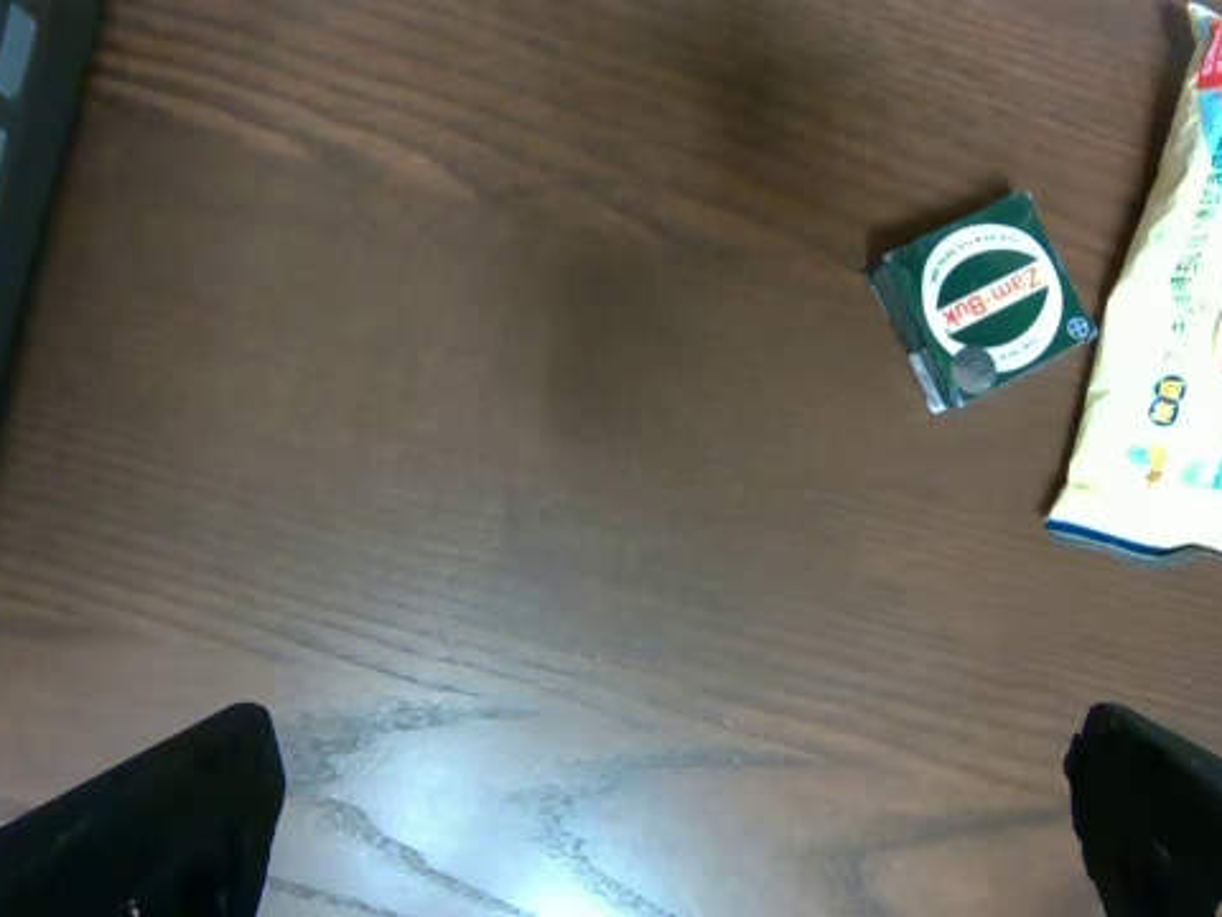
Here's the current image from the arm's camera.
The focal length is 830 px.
Confirm or deny: the teal packet near (976, 291) is wider than 4 cm.
Yes.

Estimate the distance between the camera and the teal packet near (976, 291). In centimeters, please. Leave out the unit.
30.4

